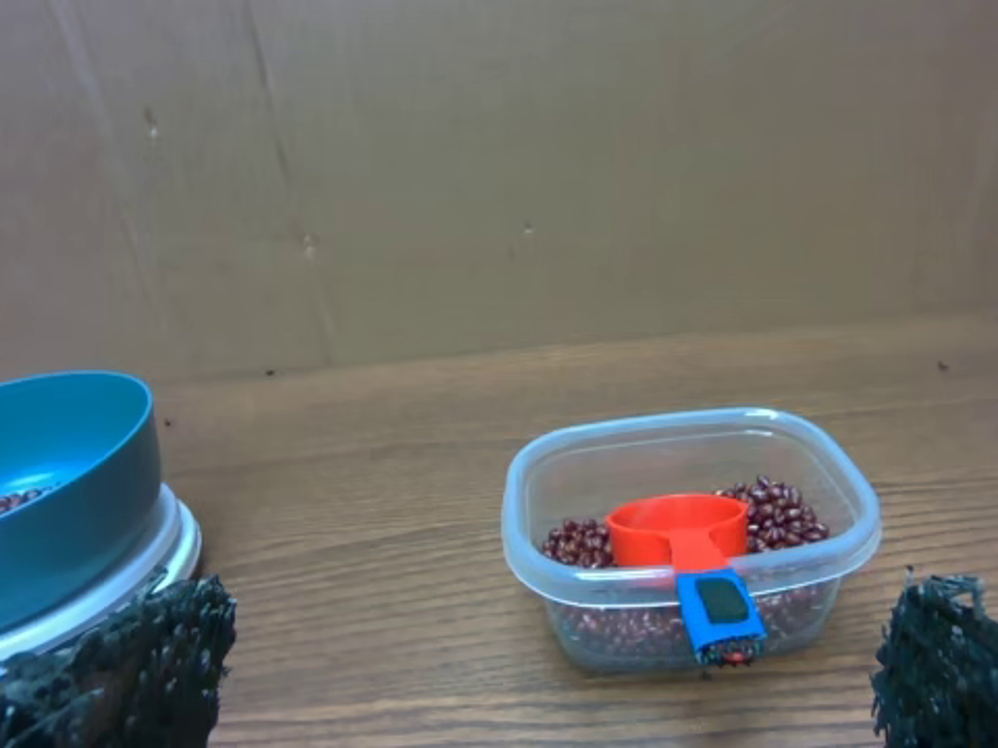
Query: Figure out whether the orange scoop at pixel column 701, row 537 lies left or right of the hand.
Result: Should be right.
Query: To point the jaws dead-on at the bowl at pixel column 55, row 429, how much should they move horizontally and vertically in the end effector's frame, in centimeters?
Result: To center the bowl at pixel column 55, row 429 on the tool axis, the gripper moves 30.5 cm left and 12.6 cm down.
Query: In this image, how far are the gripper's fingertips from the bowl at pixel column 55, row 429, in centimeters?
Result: Looks like 42.9 cm.
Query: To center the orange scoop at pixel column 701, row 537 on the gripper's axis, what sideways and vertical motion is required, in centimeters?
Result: The gripper should go 5.4 cm right and 10.0 cm down.
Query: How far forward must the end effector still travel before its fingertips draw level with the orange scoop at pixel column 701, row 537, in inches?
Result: Around 5.7 in forward.
